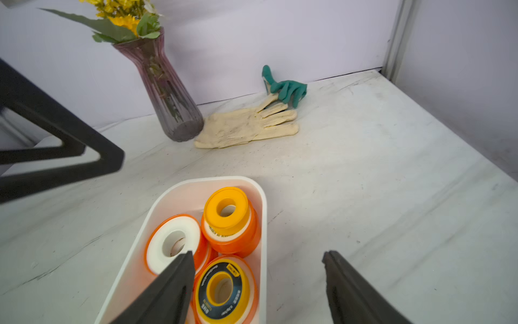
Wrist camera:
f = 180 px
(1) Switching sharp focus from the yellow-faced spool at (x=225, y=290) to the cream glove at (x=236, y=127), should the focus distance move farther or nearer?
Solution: Farther
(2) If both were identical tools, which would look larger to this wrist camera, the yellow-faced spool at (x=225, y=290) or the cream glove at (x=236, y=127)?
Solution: The yellow-faced spool
